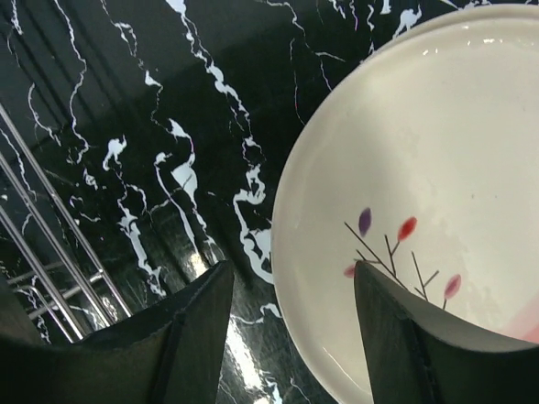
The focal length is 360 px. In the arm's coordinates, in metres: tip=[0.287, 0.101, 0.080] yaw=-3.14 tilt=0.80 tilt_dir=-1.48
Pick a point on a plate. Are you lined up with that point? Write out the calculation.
Plate: pixel (436, 169)
Going straight down, the gripper lands at: (303, 250)
Error right in the picture ≈ 0.075 m
Error up in the picture ≈ 0.046 m
Picture right, in the arm's axes = (cos(yaw), sin(yaw)) = (cos(-3.14), sin(-3.14)) = (-1.000, -0.002)
Picture up, in the arm's axes = (-sin(yaw), cos(yaw)) = (0.002, -1.000)
Move = error right × picture right + error up × picture up = 0.075 × (-1.000, -0.002) + 0.046 × (0.002, -1.000) = (-0.075, -0.046) m
New position = tip + move = (0.287, 0.101) + (-0.075, -0.046) = (0.212, 0.055) m
Length of the move = √((-0.075)² + (-0.046)²) = 0.088 m
Lined up (within 0.02 m)? 0.088 ≥ 0.02, so no
